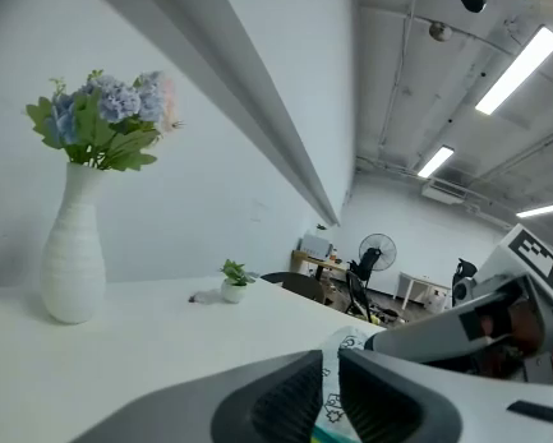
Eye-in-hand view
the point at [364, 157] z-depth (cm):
407.3
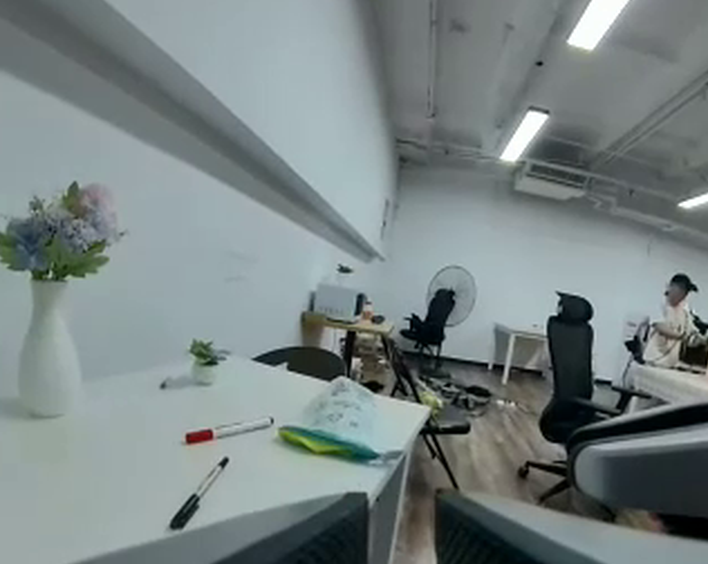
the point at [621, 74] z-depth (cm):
235.9
